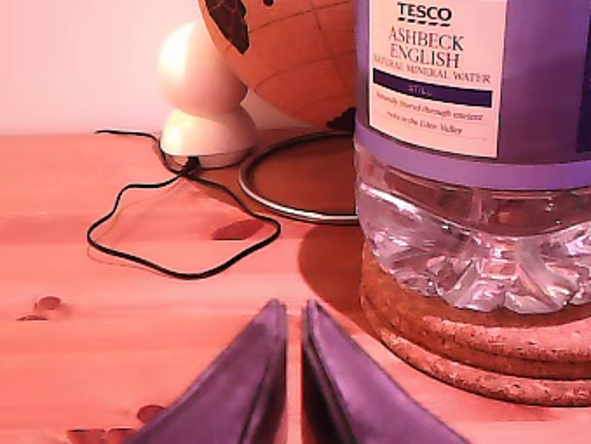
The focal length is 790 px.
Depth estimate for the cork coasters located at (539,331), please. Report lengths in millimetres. The cork coasters located at (539,331) sits about 405 mm away.
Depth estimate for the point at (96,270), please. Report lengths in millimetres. The point at (96,270) sits about 533 mm away.
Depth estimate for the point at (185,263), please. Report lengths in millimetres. The point at (185,263) sits about 543 mm away.
